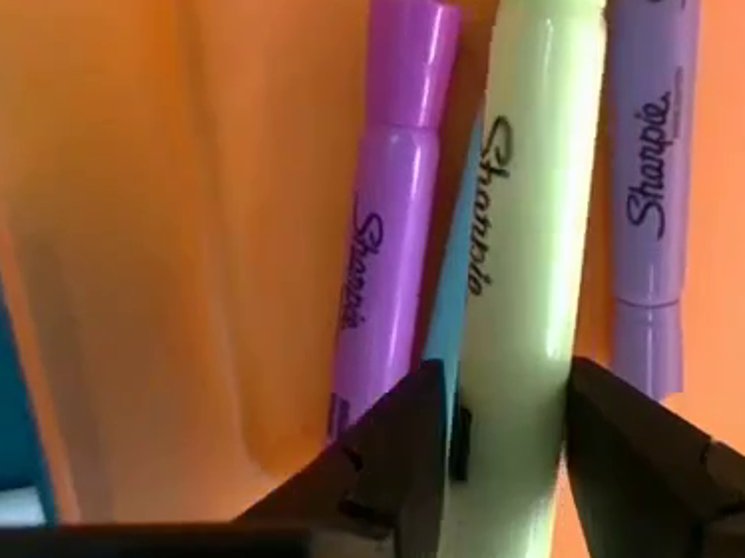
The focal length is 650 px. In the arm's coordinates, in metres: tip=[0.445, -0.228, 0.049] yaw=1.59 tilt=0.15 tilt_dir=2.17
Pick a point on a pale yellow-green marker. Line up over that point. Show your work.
Pale yellow-green marker: at (520, 214)
Spot straight below the gripper: (500, 386)
Gap right in the picture: about 0.001 m
Gap up in the picture: about 0.031 m
Picture right, in the arm's axes = (cos(yaw), sin(yaw)) = (cos(1.59), sin(1.59)) = (-0.019, 1.000)
Picture up, in the arm's axes = (-sin(yaw), cos(yaw)) = (-1.000, -0.019)
Move = gap right * picture right + gap up * picture up = 0.001 * (-0.019, 1.000) + 0.031 * (-1.000, -0.019) = (-0.031, 0.000) m
Goal = tip + move = (0.445, -0.228) + (-0.031, 0.000) = (0.414, -0.228) m
Distance to move = sqrt((-0.031)^2 + 0.000^2) = 0.031 m
Lined up to begin with (within 0.02 m)? 0.031 >= 0.02, so no
